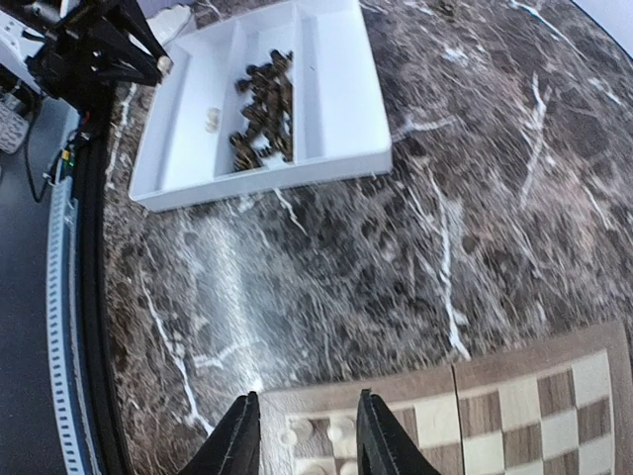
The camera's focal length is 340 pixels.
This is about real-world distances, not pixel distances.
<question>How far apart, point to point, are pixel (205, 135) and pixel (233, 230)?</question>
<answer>131 millimetres.</answer>
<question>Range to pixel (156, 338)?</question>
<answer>300 millimetres.</answer>
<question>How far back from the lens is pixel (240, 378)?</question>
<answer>265 millimetres.</answer>
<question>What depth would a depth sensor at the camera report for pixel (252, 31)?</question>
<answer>406 millimetres.</answer>
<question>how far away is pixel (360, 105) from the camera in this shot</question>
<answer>318 millimetres.</answer>
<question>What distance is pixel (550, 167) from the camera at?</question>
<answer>247 millimetres.</answer>
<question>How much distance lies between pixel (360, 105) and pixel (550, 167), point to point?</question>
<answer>193 millimetres.</answer>
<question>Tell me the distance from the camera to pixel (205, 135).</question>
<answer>365 millimetres.</answer>
